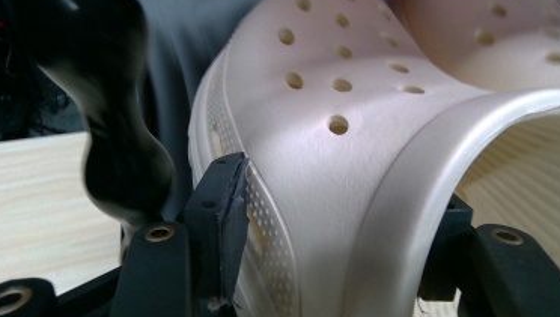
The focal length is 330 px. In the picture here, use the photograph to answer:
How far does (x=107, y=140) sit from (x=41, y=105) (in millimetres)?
1711

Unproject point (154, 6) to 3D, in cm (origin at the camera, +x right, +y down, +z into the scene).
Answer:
(-7.8, -9.4, 20.4)

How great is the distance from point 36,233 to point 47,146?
13.3cm

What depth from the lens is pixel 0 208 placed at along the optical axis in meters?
0.305

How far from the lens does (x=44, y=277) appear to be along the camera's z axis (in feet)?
0.838

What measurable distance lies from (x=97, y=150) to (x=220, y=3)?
18.9 cm

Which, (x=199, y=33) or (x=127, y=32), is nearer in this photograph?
(x=127, y=32)

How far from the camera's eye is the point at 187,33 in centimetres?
20.7

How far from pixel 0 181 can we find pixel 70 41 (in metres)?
0.392

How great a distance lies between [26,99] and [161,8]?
59.32 inches

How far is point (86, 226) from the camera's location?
29.6 cm

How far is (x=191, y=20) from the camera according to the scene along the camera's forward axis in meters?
0.208

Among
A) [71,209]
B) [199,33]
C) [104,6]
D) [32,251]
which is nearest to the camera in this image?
[104,6]

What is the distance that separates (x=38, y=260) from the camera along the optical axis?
0.266m

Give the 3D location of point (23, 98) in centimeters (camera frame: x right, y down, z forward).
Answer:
(-104.5, -24.5, 134.5)

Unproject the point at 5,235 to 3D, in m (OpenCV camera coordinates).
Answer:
(-0.237, 0.066, 0.283)

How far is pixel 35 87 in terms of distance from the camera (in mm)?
1400

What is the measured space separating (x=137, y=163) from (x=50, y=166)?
0.372 m

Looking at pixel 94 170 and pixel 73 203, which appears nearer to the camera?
pixel 94 170

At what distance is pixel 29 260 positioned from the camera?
26.5 cm

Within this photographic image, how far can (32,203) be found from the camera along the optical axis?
31.2 centimetres

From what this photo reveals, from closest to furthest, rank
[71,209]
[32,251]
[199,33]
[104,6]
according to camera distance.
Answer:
1. [104,6]
2. [199,33]
3. [32,251]
4. [71,209]

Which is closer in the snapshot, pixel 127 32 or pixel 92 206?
pixel 127 32
